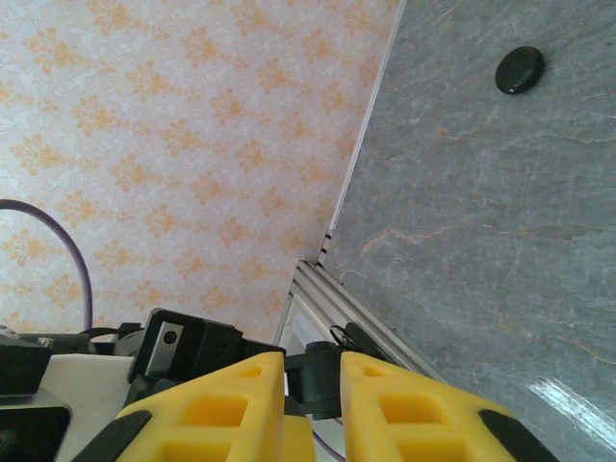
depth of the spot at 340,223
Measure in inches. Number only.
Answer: 26.4
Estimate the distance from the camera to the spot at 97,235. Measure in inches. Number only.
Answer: 23.5
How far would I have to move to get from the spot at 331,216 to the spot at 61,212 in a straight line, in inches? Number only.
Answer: 18.6
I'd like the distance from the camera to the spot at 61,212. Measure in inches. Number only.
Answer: 22.2
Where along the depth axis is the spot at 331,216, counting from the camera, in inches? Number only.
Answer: 30.8
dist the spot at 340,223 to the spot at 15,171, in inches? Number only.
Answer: 19.5
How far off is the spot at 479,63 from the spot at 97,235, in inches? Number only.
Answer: 23.8
